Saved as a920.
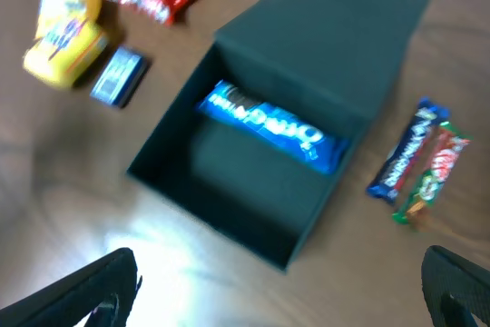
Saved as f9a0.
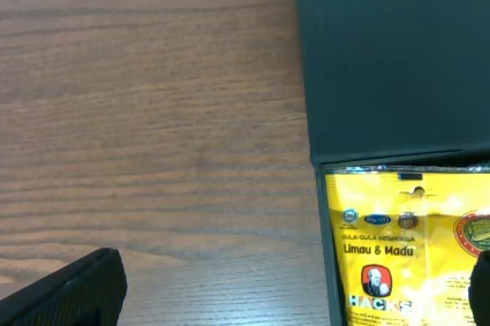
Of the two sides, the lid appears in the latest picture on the right.
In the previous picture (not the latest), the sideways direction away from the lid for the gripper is left.
